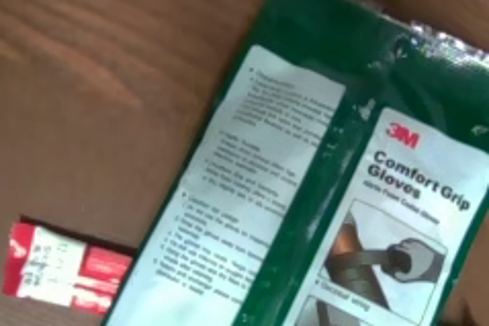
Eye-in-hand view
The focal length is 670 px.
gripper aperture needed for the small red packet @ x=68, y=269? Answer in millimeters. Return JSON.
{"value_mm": 31}

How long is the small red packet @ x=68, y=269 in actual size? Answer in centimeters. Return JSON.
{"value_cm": 5.2}

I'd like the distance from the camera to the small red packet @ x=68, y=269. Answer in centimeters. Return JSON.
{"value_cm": 30.4}

